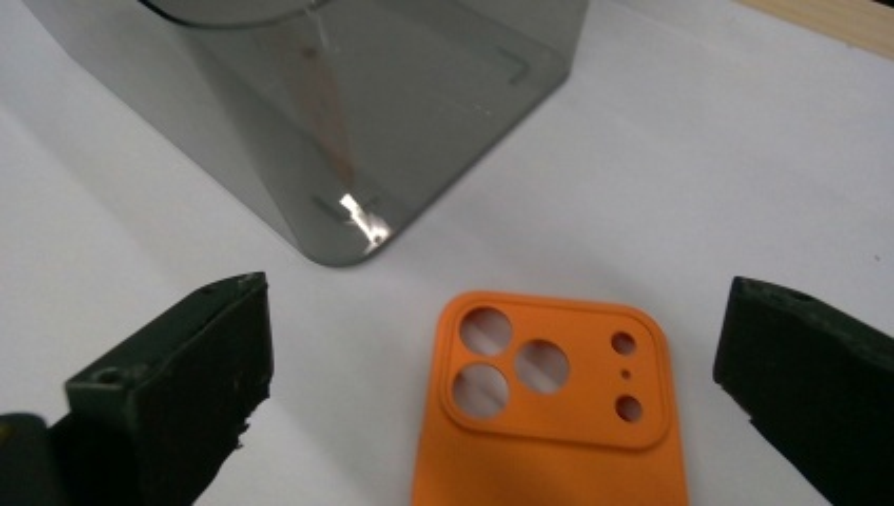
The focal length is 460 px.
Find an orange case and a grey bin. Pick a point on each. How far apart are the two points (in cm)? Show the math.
Orange case: at (557, 454), depth ≈ 12.9 cm
Grey bin: at (336, 102), depth ≈ 11.4 cm
Difference across the image ≈ 11.1 cm
Depth difference = 12.9 - 11.4 = 1.5 cm
Straight-line distance = sqrt(difference across the image^2 + depth difference^2) = sqrt(11.1^2 + 1.5^2) = 11.2 cm
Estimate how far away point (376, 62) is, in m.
0.12
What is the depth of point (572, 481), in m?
0.12
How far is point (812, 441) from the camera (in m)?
0.07
